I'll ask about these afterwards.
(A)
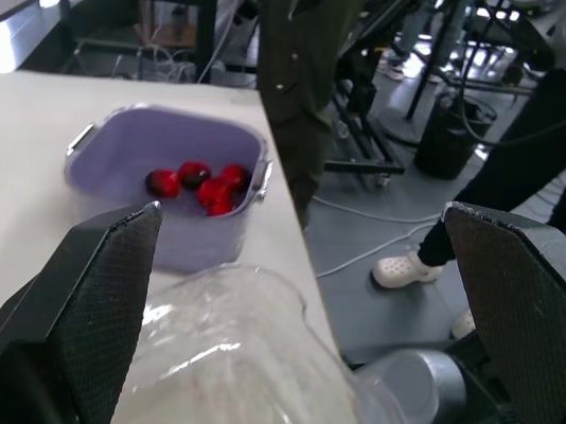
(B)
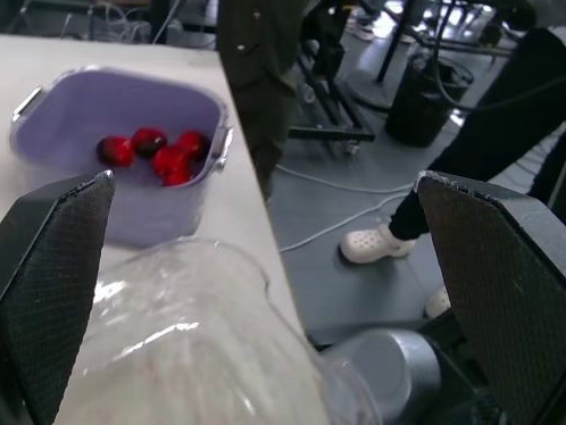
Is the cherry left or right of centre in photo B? left
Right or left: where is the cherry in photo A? left
